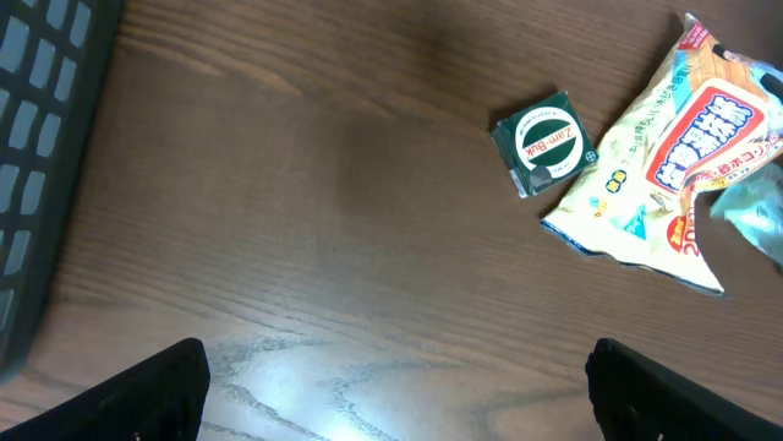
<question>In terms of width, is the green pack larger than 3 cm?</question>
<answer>Yes</answer>
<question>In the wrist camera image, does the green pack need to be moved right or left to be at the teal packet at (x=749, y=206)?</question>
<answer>Right</answer>
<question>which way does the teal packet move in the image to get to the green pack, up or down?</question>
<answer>Up</answer>
